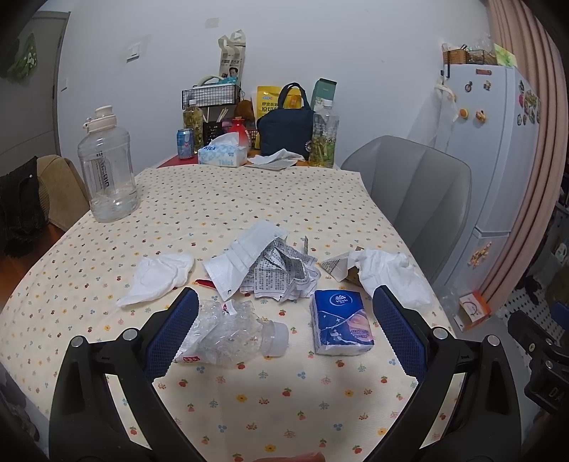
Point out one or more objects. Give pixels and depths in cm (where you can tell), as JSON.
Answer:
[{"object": "large clear water jug", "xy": [107, 167]}, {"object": "dark bag", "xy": [285, 124], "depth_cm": 70.4}, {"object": "crushed clear plastic bottle", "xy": [231, 332]}, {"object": "blue tissue pack", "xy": [341, 327], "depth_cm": 18.1}, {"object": "crumpled printed paper", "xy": [270, 270], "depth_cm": 21.8}, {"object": "tissue box", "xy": [222, 153], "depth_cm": 60.9}]

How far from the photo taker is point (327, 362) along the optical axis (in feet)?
0.554

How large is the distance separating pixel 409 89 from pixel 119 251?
140.1cm

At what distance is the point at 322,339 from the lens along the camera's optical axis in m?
0.171

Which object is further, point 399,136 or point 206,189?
point 399,136

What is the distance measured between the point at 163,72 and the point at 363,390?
1.342 metres

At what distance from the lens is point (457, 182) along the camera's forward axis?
455 millimetres

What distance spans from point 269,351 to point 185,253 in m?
0.186

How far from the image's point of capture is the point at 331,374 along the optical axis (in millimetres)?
158

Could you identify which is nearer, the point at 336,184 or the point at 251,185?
the point at 251,185

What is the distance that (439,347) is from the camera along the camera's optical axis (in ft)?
0.176

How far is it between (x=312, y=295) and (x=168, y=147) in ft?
3.743

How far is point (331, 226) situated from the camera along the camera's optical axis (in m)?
0.376

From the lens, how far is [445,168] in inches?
19.92

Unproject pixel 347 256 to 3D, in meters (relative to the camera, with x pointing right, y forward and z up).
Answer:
(0.075, 0.250, -0.035)

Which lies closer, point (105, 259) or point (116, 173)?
point (105, 259)

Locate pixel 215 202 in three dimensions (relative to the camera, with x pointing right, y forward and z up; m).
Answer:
(-0.139, 0.428, 0.050)

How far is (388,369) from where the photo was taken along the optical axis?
6.21 inches
